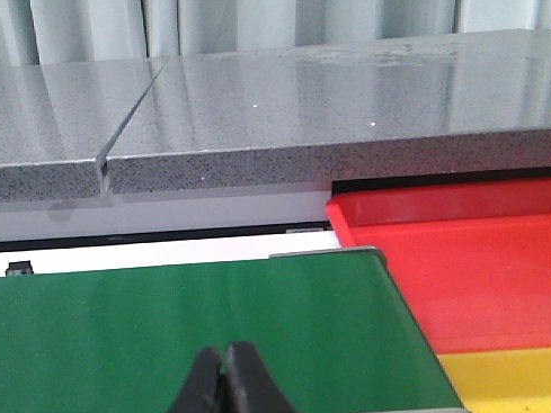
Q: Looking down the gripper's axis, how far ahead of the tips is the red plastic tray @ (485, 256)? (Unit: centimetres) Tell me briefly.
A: Still 36.0cm.
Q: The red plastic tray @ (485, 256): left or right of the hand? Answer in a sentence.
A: It's right for the red plastic tray @ (485, 256).
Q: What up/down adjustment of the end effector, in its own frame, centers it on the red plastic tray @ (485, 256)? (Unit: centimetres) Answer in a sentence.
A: It's 11.7cm down.
